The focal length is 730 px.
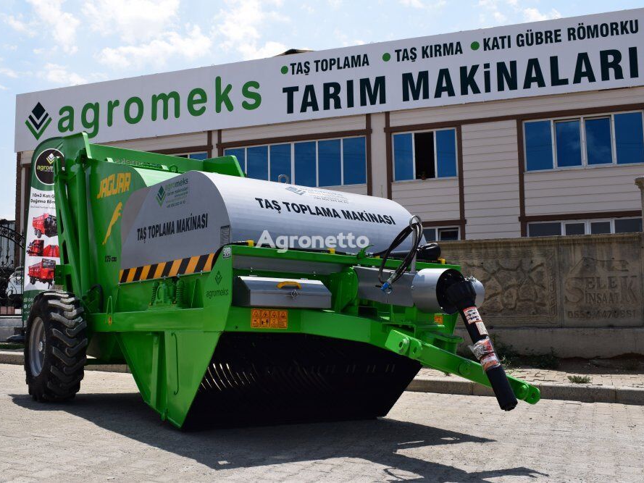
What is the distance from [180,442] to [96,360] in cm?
258

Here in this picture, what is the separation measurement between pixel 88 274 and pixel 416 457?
439 cm

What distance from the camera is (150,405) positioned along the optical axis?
6611 mm

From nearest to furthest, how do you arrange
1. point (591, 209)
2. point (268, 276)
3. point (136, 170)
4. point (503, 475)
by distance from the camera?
point (503, 475), point (268, 276), point (136, 170), point (591, 209)

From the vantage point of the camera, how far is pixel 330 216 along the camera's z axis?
6.60 metres

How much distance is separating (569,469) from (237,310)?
262cm

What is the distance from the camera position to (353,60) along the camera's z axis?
68.0 feet

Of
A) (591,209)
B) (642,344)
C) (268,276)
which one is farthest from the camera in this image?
(591,209)

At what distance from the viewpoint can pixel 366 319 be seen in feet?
18.2

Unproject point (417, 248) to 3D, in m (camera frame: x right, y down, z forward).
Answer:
(0.82, 0.06, 6.31)

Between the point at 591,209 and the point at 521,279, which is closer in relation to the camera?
the point at 521,279

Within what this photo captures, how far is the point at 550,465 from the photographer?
5.24 meters

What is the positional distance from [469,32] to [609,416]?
1420 centimetres

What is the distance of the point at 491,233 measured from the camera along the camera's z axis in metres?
19.6

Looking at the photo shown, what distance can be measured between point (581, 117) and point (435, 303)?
606 inches

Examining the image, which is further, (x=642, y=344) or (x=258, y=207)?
(x=642, y=344)

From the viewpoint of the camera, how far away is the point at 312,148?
845 inches

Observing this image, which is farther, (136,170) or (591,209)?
(591,209)

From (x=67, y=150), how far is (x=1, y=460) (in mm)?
4706

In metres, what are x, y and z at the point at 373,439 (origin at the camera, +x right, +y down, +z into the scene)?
(0.43, 1.67, 6.19)

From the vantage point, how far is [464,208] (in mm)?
19964

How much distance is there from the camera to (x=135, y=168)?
25.3 ft

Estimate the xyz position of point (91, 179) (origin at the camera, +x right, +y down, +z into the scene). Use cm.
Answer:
(-263, -71, 834)
